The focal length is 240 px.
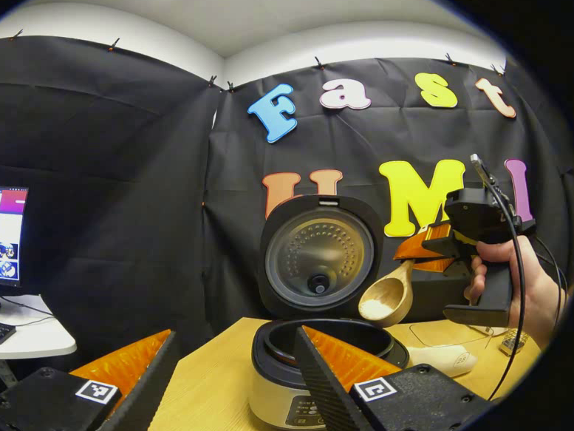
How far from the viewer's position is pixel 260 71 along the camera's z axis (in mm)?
1534

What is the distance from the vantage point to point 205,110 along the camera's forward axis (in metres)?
1.040

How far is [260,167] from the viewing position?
0.966 metres

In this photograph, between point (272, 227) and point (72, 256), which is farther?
point (72, 256)

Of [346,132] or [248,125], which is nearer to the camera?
[346,132]

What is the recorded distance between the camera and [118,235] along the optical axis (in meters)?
0.645

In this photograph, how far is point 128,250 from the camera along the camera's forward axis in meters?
0.666

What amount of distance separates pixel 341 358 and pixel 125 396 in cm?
10.4

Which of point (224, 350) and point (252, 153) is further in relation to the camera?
point (252, 153)

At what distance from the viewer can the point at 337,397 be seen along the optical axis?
65 millimetres

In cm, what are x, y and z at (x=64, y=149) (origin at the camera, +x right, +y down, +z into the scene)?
(-68.4, -27.0, 46.4)

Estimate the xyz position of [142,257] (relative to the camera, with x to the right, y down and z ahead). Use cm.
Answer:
(-50.5, 16.5, 70.1)

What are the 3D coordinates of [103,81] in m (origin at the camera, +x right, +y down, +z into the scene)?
(-0.643, -0.616, 0.538)

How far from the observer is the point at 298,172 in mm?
897

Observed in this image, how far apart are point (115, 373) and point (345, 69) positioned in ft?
4.182

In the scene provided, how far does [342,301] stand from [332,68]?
45.21 inches

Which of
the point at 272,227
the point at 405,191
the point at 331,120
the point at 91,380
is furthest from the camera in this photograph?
the point at 331,120

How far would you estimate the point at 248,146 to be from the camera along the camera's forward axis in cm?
101.2

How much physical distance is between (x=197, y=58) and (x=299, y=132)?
4.967 ft

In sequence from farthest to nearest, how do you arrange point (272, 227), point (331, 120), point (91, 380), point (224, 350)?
point (331, 120)
point (224, 350)
point (272, 227)
point (91, 380)

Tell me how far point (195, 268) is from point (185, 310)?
200mm

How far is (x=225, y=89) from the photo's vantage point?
1.148m

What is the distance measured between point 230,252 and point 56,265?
25.83 inches
